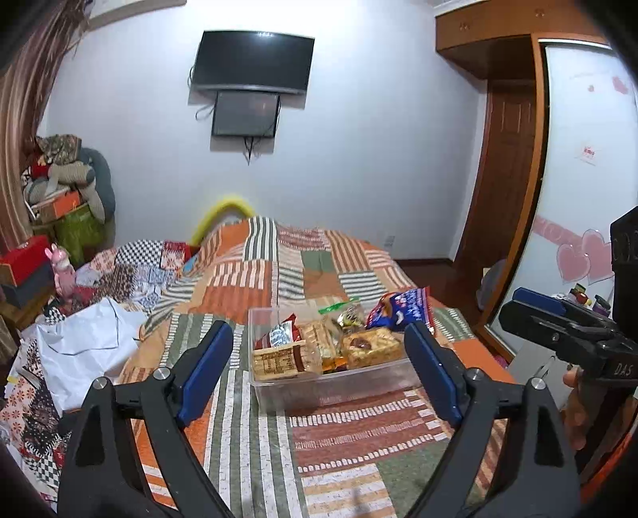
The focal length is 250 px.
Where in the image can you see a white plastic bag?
(87, 342)

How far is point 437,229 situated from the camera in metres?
2.137

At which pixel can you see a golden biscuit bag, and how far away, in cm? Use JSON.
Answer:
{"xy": [373, 346], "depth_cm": 30.0}

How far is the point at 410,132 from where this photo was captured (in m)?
1.631

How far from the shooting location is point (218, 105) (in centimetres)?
114.2

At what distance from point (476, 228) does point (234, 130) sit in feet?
7.050

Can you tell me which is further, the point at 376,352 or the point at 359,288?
the point at 359,288

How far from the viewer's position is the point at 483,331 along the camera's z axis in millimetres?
1255

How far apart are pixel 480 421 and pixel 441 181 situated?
7.382 ft

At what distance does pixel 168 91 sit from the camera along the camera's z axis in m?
1.041

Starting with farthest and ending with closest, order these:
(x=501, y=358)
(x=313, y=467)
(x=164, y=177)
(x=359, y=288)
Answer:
(x=164, y=177) → (x=501, y=358) → (x=359, y=288) → (x=313, y=467)

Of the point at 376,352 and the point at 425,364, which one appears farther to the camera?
the point at 376,352

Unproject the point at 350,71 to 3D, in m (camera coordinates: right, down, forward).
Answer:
(0.209, -1.276, 1.312)

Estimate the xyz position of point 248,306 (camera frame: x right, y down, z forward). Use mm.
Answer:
(-165, 113, 543)

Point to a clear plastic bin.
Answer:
(330, 382)

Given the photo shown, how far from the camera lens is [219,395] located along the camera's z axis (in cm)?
28.8

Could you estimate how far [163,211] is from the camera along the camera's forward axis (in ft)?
4.488

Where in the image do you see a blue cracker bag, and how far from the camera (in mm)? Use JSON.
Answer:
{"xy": [403, 311], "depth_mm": 336}

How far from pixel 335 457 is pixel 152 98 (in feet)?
5.986

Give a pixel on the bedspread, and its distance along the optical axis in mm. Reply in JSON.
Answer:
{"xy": [359, 438], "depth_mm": 239}

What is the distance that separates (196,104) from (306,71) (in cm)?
71.2

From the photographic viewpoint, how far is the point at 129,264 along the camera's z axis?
0.790 metres

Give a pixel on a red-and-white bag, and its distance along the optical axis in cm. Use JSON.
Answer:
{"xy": [278, 334], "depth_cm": 34.7}
